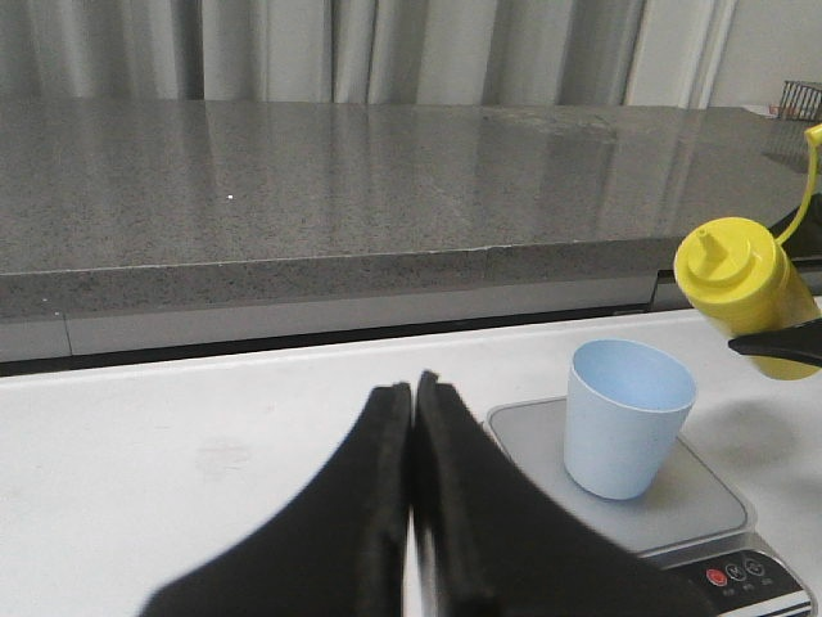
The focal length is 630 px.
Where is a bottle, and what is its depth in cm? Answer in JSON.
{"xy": [735, 273], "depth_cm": 37.5}
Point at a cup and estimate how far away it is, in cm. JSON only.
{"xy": [632, 392], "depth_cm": 41.2}
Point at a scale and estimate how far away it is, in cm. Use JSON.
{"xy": [689, 526], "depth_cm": 39.0}
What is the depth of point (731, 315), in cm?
39.4
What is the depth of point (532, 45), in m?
1.205
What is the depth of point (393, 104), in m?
1.125
